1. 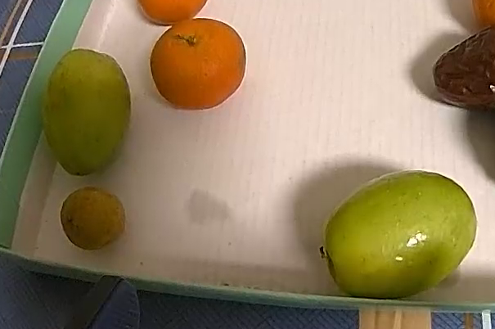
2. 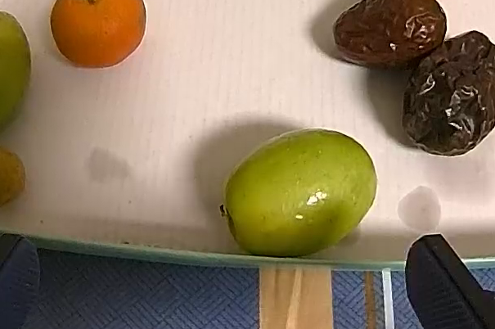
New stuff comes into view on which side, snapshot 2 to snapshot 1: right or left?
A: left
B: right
A
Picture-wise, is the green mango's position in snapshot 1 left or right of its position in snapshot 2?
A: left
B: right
B
